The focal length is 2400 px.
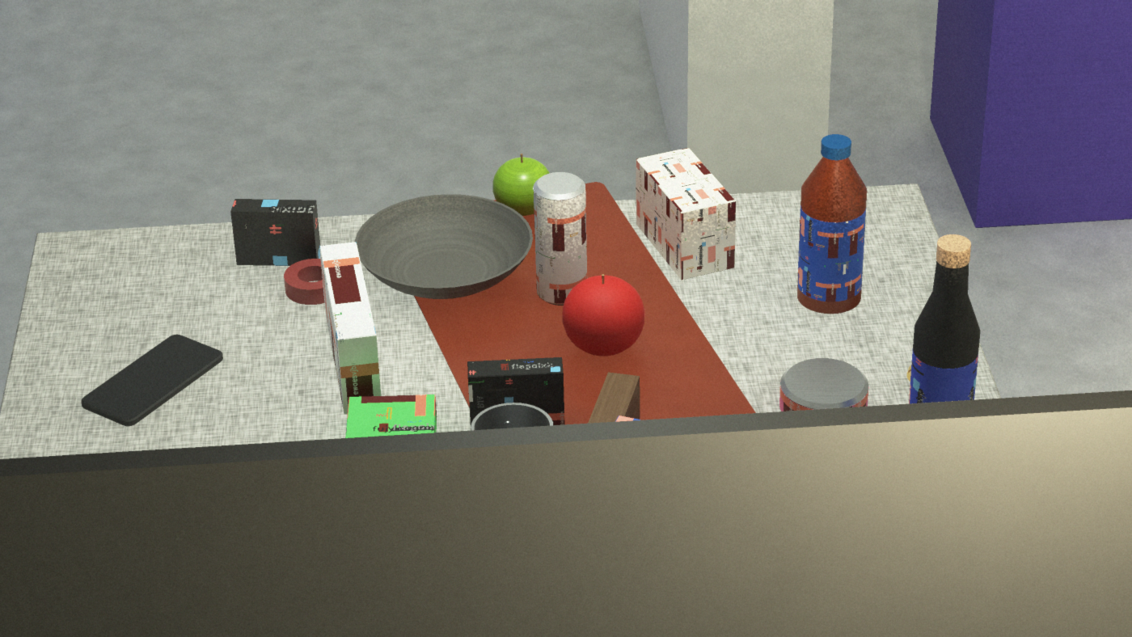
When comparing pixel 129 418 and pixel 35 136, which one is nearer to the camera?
pixel 129 418

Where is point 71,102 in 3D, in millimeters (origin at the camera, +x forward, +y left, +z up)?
(4696, 966, 422)

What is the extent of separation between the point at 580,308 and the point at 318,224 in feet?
1.153

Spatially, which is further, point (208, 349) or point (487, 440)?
point (208, 349)

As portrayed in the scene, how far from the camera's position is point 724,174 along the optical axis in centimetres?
423.1

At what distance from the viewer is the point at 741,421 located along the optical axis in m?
1.660

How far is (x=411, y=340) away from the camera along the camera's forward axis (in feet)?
8.045

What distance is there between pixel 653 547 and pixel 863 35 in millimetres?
3288

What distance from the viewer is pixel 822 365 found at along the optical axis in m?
2.338

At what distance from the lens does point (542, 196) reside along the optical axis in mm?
2428

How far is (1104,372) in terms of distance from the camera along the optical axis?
3861 millimetres

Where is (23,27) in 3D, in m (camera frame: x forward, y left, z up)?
(4.974, 1.121, 0.603)

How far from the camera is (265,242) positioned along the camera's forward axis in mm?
2560

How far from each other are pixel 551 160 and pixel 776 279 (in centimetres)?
196.5

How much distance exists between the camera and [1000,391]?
3.823 meters

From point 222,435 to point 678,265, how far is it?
0.524 metres

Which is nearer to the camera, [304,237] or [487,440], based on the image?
[487,440]
